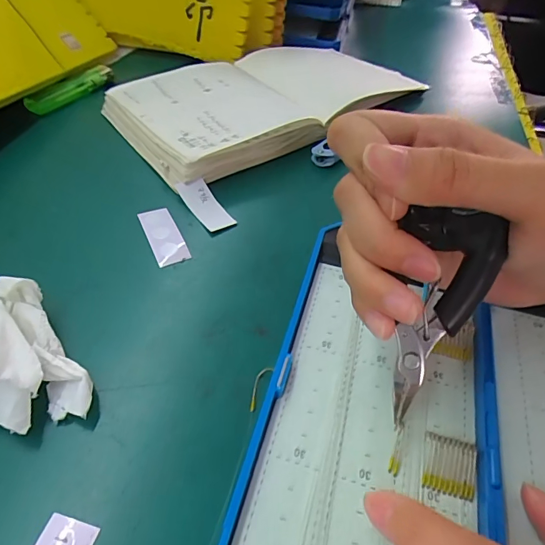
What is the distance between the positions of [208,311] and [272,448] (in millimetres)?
76

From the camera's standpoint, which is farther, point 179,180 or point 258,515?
point 179,180

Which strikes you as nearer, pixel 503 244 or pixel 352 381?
pixel 503 244

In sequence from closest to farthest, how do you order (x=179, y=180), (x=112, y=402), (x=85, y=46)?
1. (x=112, y=402)
2. (x=179, y=180)
3. (x=85, y=46)

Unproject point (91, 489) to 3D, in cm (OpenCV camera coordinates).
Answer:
(-6.7, 8.0, 15.4)

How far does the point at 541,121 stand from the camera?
2.047 feet

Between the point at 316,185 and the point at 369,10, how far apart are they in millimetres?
377

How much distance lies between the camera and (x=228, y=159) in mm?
273

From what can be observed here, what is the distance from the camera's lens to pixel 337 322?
0.669 feet

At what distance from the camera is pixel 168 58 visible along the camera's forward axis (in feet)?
1.327

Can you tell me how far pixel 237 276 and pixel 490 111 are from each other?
75.9 centimetres

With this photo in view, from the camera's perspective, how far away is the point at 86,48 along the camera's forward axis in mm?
413

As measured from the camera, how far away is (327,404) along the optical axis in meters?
0.176

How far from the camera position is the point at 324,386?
18.2 centimetres

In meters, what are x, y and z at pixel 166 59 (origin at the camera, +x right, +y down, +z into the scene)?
(-0.103, -0.207, 0.406)

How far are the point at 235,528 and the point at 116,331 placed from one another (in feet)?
0.350

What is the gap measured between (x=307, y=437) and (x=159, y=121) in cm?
23.1

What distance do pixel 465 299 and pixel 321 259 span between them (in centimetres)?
8.8

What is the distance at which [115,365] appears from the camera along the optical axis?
0.191 meters

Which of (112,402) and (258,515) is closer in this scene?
(258,515)

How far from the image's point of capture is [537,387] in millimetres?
185

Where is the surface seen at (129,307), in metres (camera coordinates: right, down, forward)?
(-0.074, 0.018, 0.215)

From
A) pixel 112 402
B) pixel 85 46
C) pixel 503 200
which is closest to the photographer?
pixel 503 200
